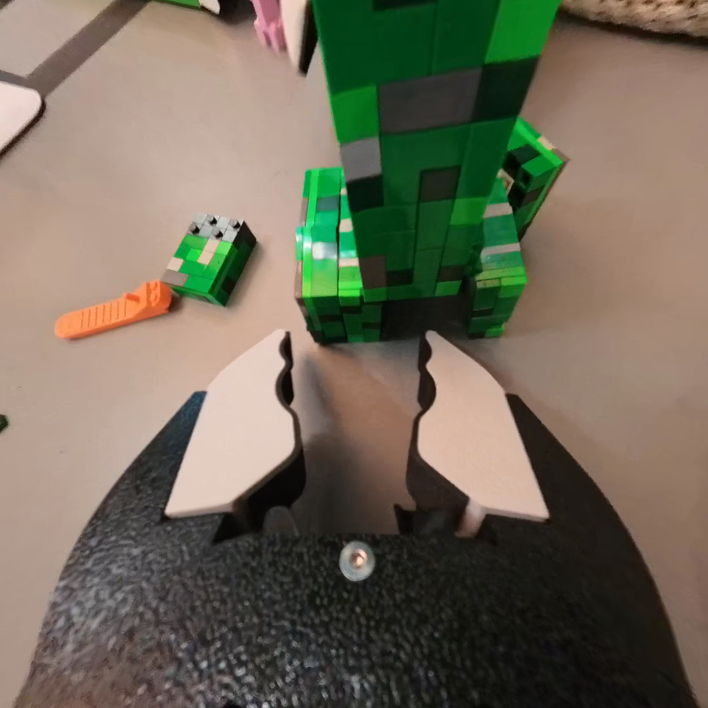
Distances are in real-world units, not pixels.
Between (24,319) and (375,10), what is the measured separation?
25.9 cm

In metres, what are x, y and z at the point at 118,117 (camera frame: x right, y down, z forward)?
(-0.194, -0.195, 0.244)

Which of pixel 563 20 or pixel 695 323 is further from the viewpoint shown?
pixel 563 20

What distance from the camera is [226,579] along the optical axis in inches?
1.85

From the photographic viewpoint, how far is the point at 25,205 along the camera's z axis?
22.3 centimetres

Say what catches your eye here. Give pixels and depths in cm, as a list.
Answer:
- grey table (153, 153): 22.4 cm
- orange brick separator (111, 312): 17.3 cm
- loose green leg block (210, 260): 16.3 cm

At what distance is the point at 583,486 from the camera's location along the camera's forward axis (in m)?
0.065

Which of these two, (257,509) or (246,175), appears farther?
(246,175)

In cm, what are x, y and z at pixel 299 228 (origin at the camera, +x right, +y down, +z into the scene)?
(-2.2, -5.1, 12.1)

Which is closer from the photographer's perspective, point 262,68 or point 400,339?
point 400,339

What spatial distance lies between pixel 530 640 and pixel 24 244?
329 mm

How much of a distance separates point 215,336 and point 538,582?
0.166m

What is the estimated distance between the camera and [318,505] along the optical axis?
132 mm

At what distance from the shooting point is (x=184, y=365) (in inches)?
6.40

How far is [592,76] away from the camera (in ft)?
0.629

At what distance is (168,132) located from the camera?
23.0 centimetres

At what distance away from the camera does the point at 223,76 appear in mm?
244

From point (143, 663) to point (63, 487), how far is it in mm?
163
